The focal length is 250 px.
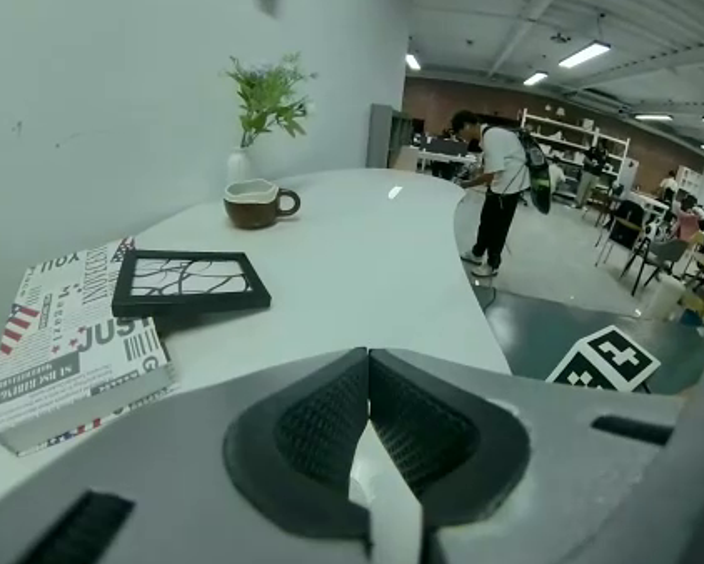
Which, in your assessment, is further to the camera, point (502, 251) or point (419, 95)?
point (419, 95)

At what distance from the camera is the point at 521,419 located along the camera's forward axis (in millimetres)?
58

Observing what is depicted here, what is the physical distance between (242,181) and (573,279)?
115.60 inches

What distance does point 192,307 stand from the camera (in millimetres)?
220

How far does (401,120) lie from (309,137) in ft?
3.580

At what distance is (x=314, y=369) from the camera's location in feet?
0.301

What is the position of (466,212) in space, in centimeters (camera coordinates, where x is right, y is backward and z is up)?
(166.9, -335.2, 96.4)

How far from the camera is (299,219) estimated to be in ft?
1.566

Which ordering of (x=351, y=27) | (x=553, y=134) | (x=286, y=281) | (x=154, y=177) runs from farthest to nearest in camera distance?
(x=553, y=134), (x=351, y=27), (x=154, y=177), (x=286, y=281)

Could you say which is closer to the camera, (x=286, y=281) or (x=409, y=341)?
(x=409, y=341)

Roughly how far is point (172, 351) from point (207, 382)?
0.054m

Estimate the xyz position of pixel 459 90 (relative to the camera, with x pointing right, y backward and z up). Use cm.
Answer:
(208.8, -368.6, 358.5)

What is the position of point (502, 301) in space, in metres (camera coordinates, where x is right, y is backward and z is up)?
(0.942, -1.461, -0.151)

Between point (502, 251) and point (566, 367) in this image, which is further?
point (502, 251)

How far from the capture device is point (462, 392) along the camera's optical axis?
75 mm

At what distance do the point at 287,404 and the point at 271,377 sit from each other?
16 millimetres

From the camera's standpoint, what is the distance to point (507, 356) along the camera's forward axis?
111.7 centimetres

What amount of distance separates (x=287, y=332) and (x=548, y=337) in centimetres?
151.4

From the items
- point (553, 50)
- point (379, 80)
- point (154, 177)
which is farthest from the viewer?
point (553, 50)

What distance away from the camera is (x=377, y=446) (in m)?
0.176

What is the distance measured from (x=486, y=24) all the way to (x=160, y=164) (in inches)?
159.54

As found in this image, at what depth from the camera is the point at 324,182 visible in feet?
2.314

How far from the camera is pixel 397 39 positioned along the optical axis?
4.238 feet
